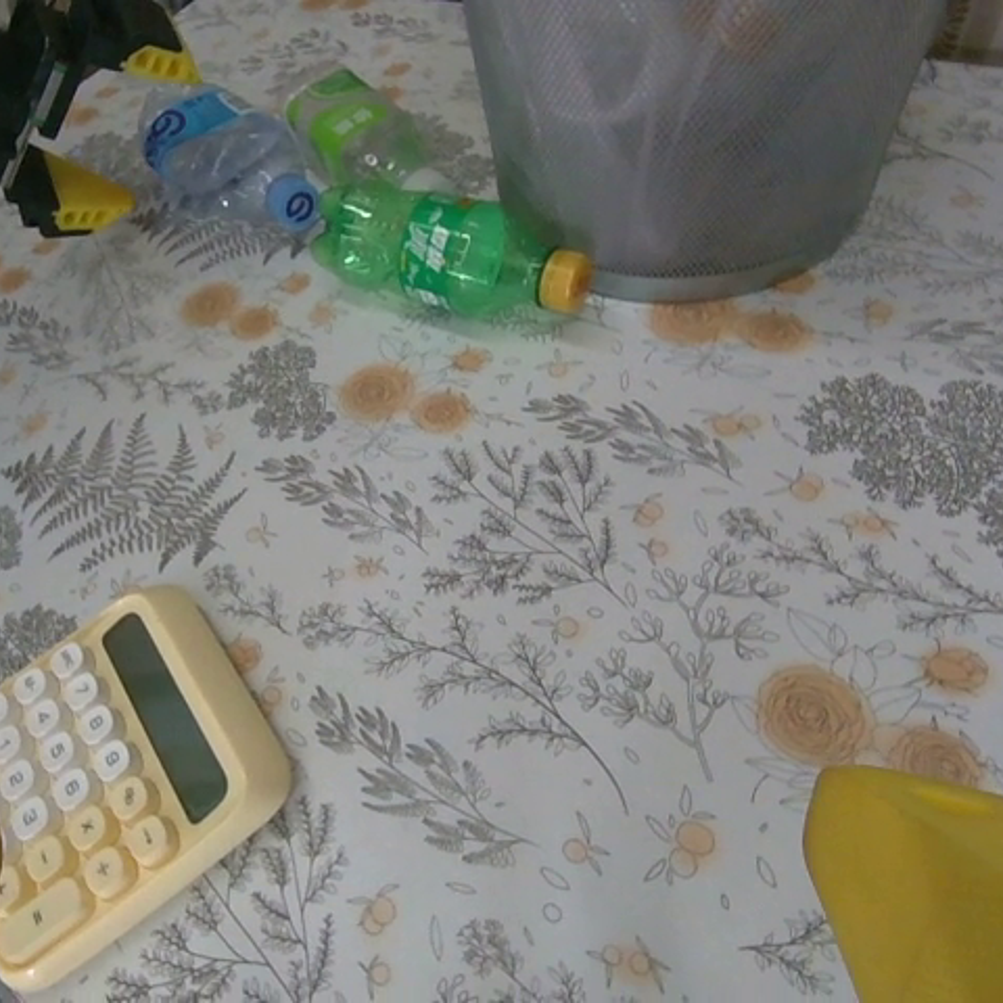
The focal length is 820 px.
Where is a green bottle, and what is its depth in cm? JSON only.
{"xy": [450, 251], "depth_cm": 42.2}
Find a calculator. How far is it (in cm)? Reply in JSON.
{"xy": [128, 761], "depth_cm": 32.3}
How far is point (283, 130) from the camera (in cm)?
54.5
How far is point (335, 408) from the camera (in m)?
0.447
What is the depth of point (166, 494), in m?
0.437
